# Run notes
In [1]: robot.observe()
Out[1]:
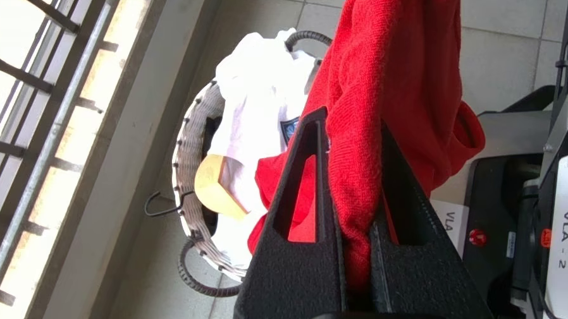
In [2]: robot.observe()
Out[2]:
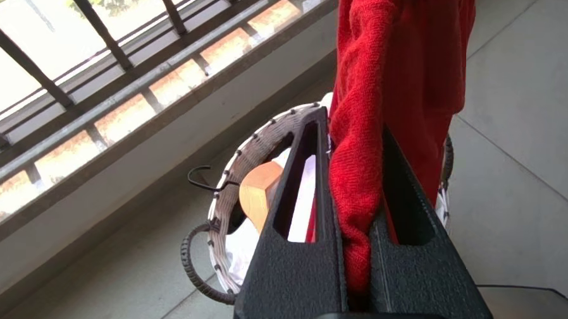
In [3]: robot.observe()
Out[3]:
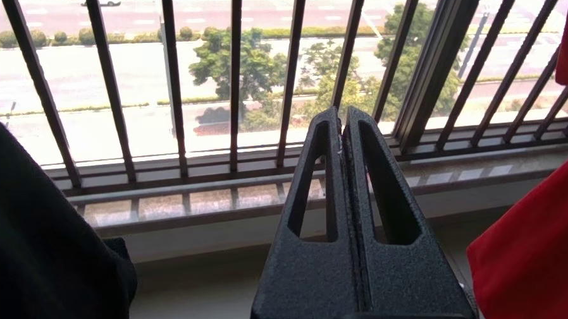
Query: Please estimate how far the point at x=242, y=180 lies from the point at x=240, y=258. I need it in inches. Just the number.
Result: 9.7
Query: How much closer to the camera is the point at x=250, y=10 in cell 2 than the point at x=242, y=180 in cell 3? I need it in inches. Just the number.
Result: 10.8
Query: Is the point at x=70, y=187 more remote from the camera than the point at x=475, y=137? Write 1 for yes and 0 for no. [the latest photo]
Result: 0
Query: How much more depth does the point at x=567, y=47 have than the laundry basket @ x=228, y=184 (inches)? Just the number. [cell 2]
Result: 16.1
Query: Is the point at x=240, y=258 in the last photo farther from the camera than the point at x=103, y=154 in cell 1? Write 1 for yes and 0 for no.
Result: 1
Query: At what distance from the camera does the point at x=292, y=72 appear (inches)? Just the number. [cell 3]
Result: 39.9
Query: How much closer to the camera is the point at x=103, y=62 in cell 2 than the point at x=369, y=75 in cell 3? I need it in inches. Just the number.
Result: 10.0
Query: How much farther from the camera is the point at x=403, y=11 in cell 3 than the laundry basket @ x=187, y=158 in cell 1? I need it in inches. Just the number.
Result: 10.1
